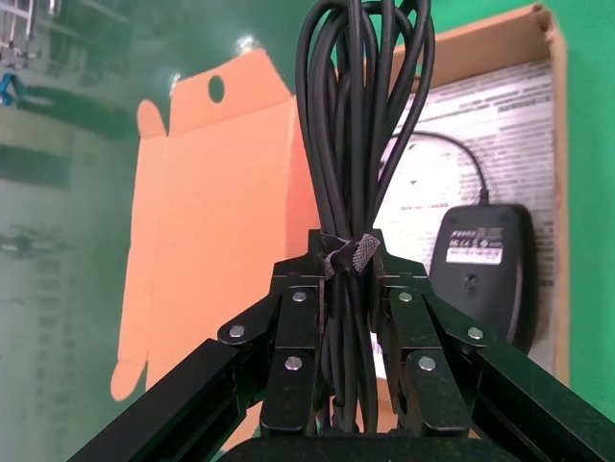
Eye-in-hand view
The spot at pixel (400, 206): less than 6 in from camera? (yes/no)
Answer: no
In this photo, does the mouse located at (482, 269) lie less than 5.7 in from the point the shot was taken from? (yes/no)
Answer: no
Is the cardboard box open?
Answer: Yes, the box is open.
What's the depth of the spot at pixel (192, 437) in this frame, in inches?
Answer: 4 in
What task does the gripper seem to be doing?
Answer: Packing or unpacking a boxed mouse
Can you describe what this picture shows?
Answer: A black gripper holds a tied bundle of black cable above an open cardboard box containing a black computer mouse and a printed sheet, all on a green surface.
